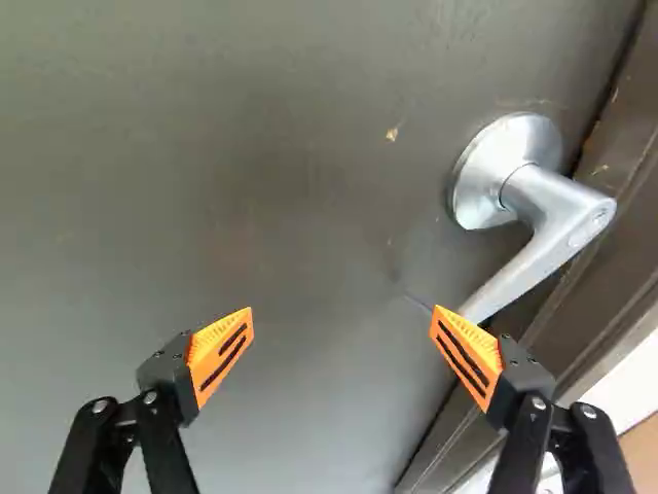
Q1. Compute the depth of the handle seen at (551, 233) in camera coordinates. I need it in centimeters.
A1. Approximately 13.0 centimeters

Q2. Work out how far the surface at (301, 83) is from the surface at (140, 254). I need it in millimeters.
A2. Approximately 137 millimeters

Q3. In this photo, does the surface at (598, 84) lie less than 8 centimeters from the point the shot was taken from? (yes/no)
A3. No

